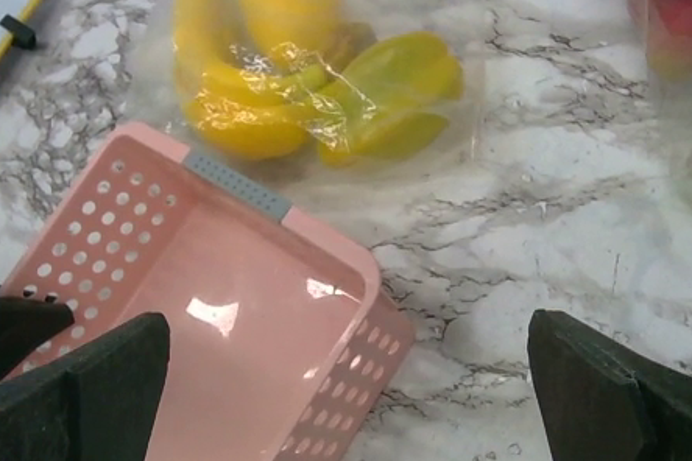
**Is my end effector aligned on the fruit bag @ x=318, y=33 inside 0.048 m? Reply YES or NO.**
NO.

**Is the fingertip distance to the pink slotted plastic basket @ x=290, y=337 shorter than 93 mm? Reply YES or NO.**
NO.

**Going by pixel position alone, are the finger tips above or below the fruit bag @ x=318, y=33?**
Below.

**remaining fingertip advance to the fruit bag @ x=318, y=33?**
~10.1 in.

